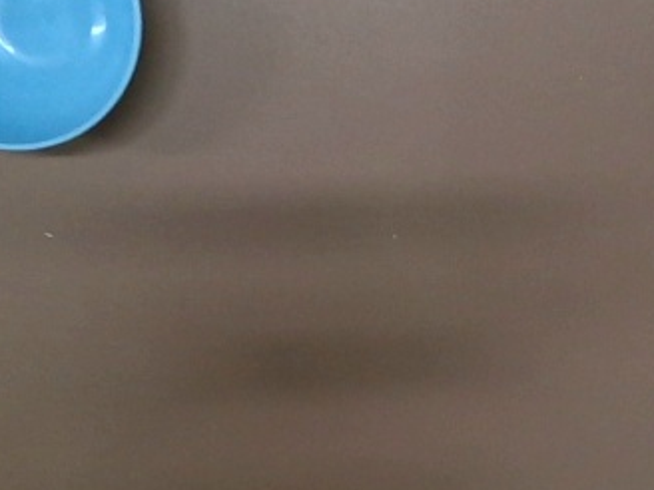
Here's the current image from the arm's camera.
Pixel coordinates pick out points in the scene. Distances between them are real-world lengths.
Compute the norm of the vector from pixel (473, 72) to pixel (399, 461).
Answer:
25.4 centimeters
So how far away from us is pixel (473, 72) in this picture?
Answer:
44.5 centimeters
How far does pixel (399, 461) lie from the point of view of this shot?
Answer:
50.7 centimeters
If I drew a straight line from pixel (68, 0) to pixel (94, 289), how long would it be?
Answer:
16.6 centimeters
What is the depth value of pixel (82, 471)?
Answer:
51.1 centimeters
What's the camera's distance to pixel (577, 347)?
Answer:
48.6 centimeters
